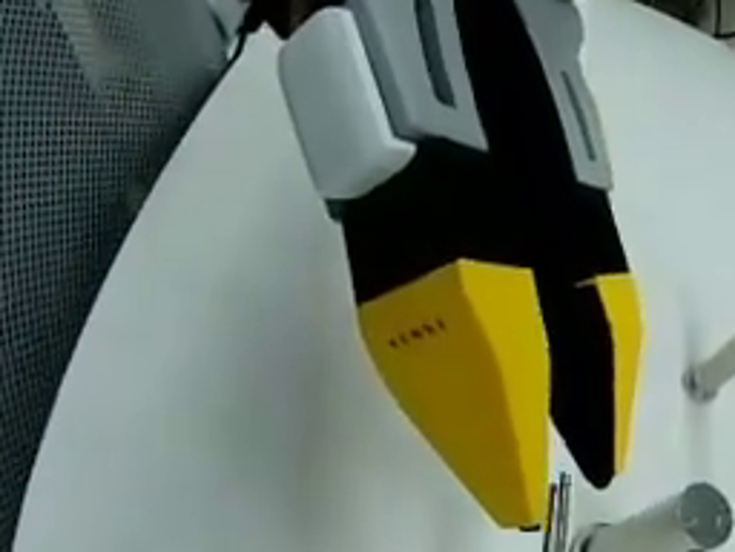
Which is the more faraway one, pixel (498,536) or pixel (35,93)? pixel (35,93)
how far is it pixel (44,182) to pixel (397,536)
In mm, please. 194 millimeters
Checking: how far is pixel (733,104) from my camera right now? In mm, please. 389 millimeters
If you measured straight from pixel (733,104) to pixel (498,536) with a ruler, what would you get? In mm, please. 378 millimeters
Checking: how far is pixel (397,536) from my camera right now? In mm, please. 184 millimeters
I need to know which is nearer the camera, pixel (44,182) or pixel (607,96). pixel (44,182)
Pixel (676,547) — depth? In mm, please. 137 millimeters
